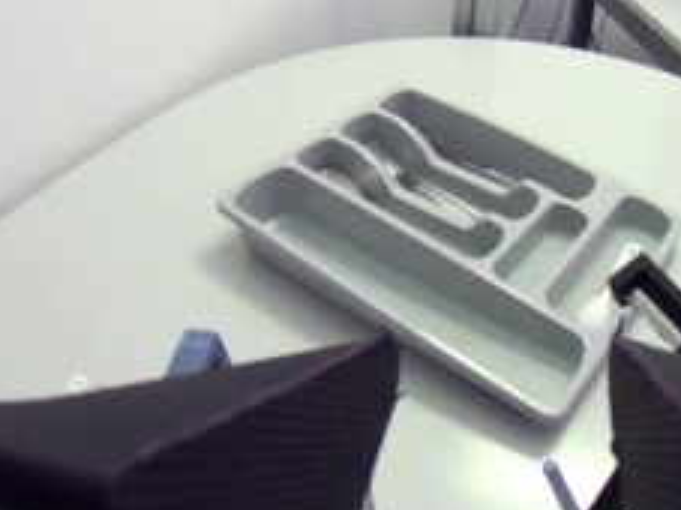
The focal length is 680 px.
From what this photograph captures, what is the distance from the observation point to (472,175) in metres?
0.687

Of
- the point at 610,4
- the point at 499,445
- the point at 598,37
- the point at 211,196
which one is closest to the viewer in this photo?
the point at 499,445

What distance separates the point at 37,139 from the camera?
73.9cm

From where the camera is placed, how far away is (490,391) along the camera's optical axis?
0.490 m

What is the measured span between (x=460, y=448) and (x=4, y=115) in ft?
1.913

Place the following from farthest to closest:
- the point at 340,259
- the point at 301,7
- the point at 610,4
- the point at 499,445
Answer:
the point at 610,4 → the point at 301,7 → the point at 340,259 → the point at 499,445

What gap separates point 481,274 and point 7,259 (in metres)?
0.488

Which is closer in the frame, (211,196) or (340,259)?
(340,259)

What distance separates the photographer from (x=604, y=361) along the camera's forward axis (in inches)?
20.72

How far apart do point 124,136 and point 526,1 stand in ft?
3.013

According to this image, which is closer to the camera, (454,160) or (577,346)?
(577,346)

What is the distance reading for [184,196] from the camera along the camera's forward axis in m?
0.727

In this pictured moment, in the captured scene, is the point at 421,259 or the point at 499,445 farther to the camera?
the point at 421,259

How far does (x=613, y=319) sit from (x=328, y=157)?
32.9 cm

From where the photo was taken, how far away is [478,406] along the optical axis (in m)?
0.513

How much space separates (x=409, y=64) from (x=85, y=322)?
1.865ft

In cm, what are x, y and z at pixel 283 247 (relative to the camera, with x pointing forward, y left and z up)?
(57.9, 4.9, 0.6)

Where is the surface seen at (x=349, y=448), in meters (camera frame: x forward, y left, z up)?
(0.097, 0.000, -0.028)

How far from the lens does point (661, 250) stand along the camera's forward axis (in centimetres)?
58.0

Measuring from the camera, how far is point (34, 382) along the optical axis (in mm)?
553

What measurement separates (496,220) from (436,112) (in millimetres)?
199

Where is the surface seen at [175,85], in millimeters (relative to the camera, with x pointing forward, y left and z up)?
(882, 230, 217)

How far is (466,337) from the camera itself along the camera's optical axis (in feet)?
1.844
